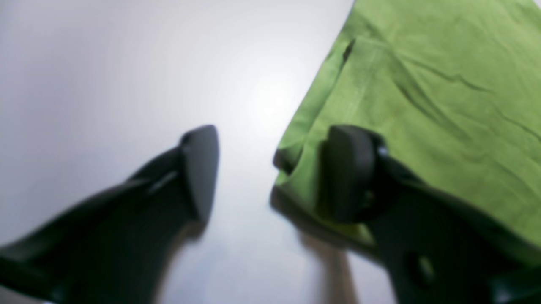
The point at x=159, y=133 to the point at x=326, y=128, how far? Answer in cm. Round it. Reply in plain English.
Straight-line distance, the point at x=159, y=133 to the point at x=326, y=128: 9 centimeters.
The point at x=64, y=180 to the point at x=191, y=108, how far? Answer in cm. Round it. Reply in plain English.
Straight-line distance, the point at x=64, y=180 to the point at x=191, y=108: 7 centimeters.
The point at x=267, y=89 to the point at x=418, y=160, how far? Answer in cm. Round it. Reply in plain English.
Straight-line distance, the point at x=267, y=89 to the point at x=418, y=160: 10 centimeters.
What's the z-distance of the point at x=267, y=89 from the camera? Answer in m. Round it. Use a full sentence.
Relative to the camera, the point at x=267, y=89 sits at a depth of 0.14 meters.
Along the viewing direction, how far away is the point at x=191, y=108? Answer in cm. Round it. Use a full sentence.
From where the picture was taken, the point at x=191, y=108 is about 13 centimeters away.
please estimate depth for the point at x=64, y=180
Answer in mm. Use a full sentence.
The point at x=64, y=180 has a depth from the camera of 118 millimeters.
